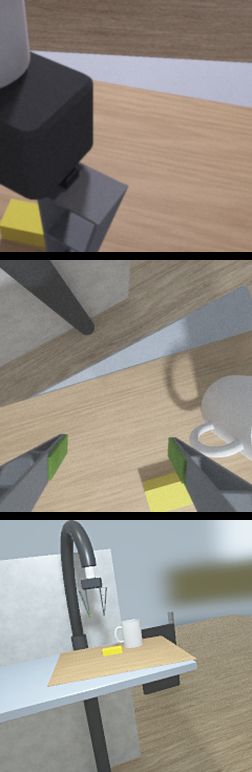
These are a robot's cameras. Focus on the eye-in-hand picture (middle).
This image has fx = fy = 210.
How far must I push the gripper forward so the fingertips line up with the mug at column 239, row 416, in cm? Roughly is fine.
6 cm

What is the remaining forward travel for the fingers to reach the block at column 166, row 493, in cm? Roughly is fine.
12 cm

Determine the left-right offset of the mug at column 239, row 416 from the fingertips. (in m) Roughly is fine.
Right 0.11 m

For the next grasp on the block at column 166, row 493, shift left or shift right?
Right

